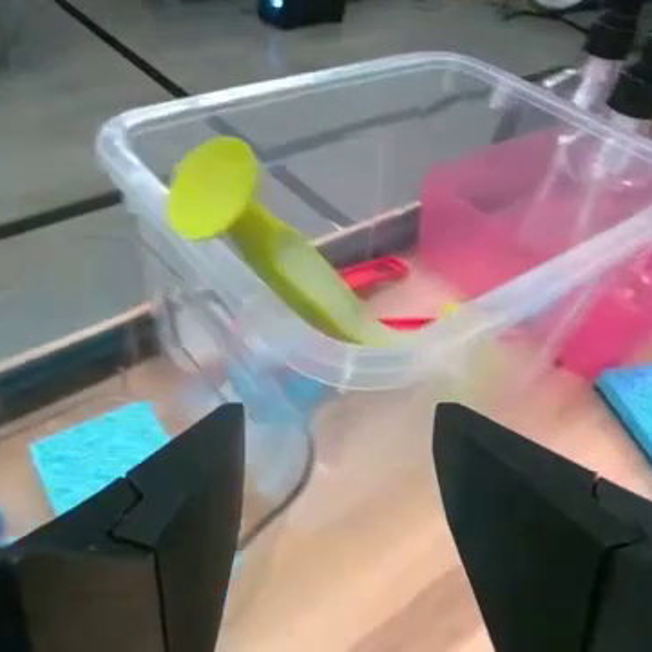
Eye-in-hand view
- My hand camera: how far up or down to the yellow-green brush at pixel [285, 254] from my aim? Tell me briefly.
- That's 1.6 centimetres up, gripper frame.
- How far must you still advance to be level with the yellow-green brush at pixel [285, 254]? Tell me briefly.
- Approx. 7.9 centimetres.
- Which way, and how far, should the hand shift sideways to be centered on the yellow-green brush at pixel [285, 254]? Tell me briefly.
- About 1.2 centimetres to the left.
